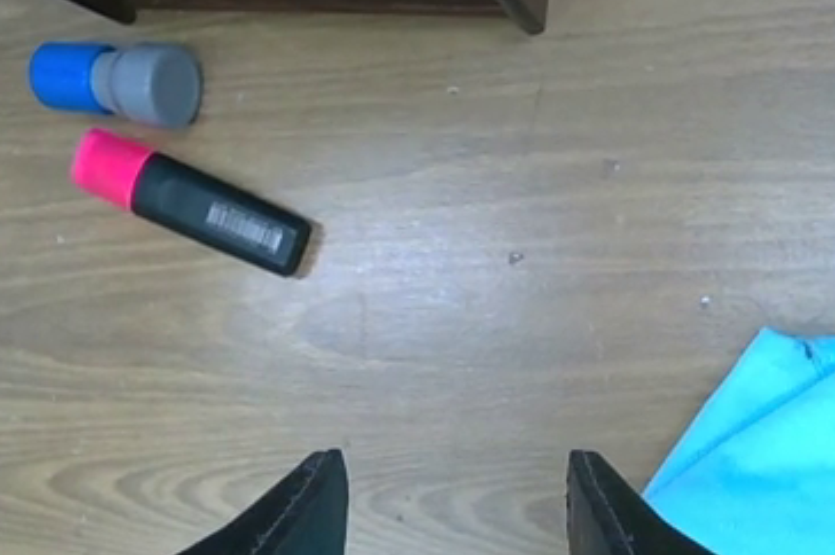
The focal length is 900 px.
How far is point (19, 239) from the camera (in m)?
0.398
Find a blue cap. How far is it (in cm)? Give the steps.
Location: (63, 63)
Edges: (68, 107), (70, 43)
Size in pixels = sqrt((70 - 68)**2 + (107 - 43)**2) = 64 px
Actual size ~ 2.5 cm
Distance = focal length * actual size / size in pixels = 900 * 2.5 / 64 = 35.2 cm
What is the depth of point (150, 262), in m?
0.379
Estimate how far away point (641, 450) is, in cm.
32.3
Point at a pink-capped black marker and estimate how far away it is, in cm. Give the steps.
Location: (120, 170)
Edges: (177, 231), (203, 174)
Size in pixels = sqrt((203 - 177)**2 + (231 - 174)**2) = 63 px
Actual size ~ 2.5 cm
Distance = focal length * actual size / size in pixels = 900 * 2.5 / 63 = 35.7 cm
